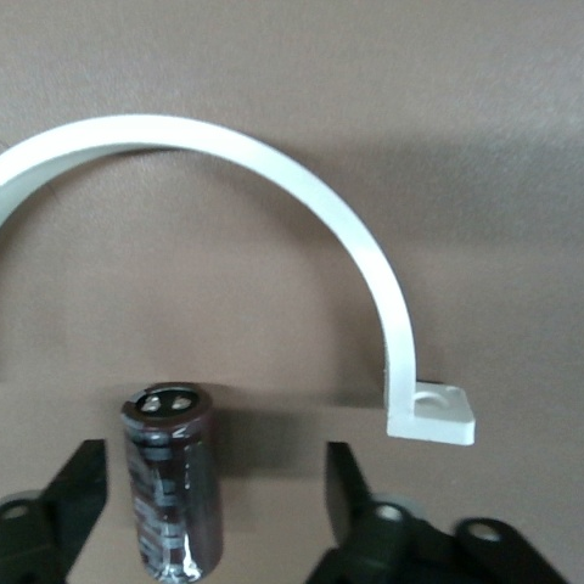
Operator: Check which is nearer my gripper tips — the white curved bracket or the dark capacitor.
Robot: the dark capacitor
